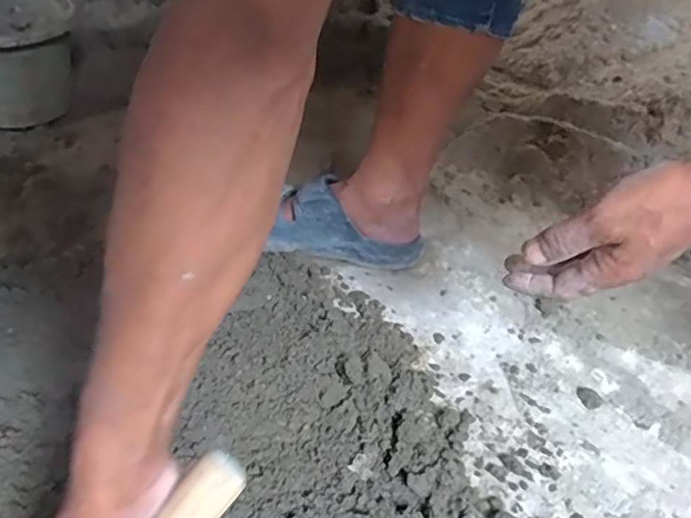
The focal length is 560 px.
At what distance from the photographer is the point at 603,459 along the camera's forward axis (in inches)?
22.13

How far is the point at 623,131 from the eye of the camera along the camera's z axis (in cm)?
89.3

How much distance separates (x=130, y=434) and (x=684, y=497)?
50.7cm

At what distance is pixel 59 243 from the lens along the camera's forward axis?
0.677 metres

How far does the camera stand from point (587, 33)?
1069mm

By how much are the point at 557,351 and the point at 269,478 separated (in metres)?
0.363

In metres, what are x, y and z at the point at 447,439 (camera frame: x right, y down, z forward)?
(0.094, 0.171, 0.545)

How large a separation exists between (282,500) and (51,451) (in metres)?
0.198

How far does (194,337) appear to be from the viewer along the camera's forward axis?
0.289m

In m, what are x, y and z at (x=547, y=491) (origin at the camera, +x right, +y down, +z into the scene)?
(0.178, 0.209, 0.526)

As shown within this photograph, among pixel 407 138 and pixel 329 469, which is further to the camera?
pixel 407 138

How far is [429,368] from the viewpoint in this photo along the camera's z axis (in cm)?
61.9

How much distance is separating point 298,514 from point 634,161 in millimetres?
718

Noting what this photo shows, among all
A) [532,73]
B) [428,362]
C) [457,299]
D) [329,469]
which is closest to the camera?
[329,469]

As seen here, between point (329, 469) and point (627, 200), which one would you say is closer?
point (627, 200)

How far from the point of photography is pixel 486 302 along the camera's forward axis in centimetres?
70.4

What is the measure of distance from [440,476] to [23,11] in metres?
0.961

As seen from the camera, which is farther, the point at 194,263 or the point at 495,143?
the point at 495,143

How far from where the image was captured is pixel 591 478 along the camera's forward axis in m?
0.544

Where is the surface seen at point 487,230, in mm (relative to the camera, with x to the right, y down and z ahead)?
(194, -39, 802)

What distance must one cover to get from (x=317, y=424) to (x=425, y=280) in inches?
10.30

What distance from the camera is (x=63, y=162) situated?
31.44 inches

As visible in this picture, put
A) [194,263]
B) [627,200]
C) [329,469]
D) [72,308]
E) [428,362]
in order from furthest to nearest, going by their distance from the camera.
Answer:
[428,362] > [72,308] > [329,469] > [627,200] > [194,263]
